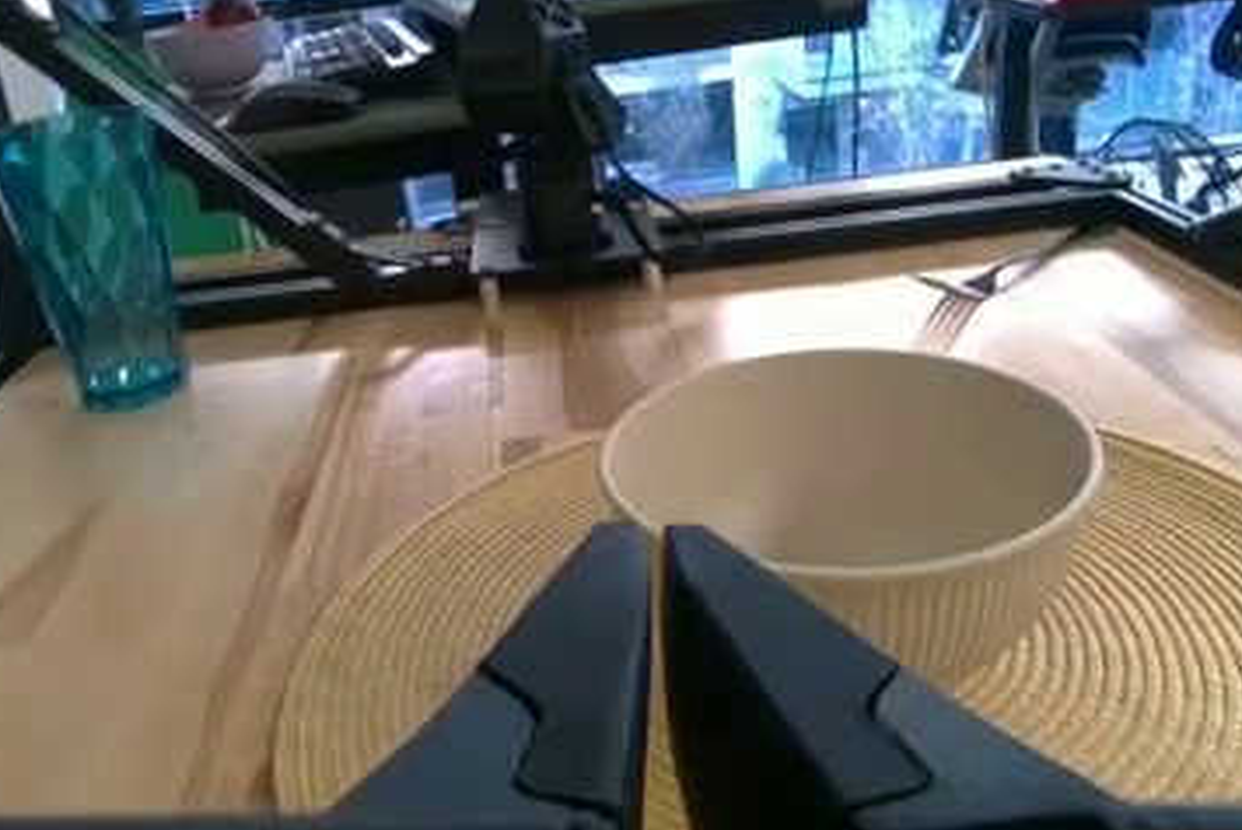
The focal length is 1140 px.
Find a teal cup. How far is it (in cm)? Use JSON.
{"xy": [82, 257], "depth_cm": 61.1}
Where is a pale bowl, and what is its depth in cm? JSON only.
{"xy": [851, 499], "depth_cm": 39.7}
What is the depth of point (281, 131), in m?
1.066
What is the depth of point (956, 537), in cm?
37.2
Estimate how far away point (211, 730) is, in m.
0.375
